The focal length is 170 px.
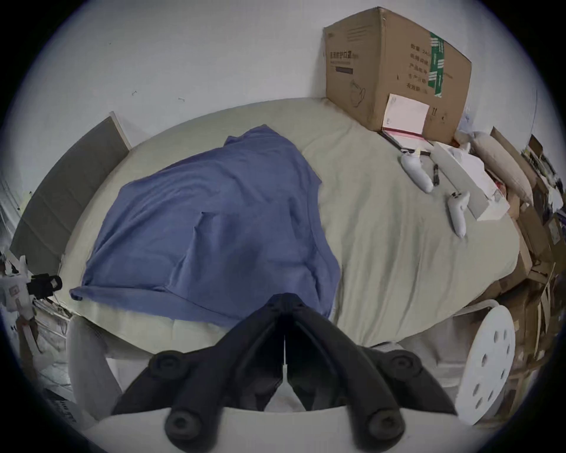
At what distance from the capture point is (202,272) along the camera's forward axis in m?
0.237

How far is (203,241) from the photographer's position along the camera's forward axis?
266 millimetres

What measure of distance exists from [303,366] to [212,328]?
6.62 inches

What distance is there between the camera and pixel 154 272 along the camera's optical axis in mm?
238

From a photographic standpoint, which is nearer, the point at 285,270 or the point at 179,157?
the point at 285,270

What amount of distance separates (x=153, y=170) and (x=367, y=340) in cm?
74.9

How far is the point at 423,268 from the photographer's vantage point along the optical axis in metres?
0.199

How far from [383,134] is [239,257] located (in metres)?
0.613

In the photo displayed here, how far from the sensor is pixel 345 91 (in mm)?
579

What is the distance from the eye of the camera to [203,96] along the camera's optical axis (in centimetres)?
75.5

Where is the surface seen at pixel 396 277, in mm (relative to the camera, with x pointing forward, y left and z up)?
(199, -164, -73)

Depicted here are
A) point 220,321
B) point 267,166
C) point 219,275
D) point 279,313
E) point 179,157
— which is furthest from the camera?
point 179,157

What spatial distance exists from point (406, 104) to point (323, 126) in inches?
13.54

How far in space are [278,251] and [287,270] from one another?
33mm

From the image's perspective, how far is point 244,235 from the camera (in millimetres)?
262

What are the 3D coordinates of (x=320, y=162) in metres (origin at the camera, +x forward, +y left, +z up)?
(0.369, -0.088, 0.151)

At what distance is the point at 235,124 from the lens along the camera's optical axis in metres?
0.604

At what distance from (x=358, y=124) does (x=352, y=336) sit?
26.70 inches

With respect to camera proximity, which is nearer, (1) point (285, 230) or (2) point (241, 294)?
(2) point (241, 294)

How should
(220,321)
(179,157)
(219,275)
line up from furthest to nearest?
(179,157), (219,275), (220,321)

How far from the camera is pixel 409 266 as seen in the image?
205 mm

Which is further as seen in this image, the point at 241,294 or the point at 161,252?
the point at 161,252

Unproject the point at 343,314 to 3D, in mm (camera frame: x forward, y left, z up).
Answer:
(181, -75, -109)
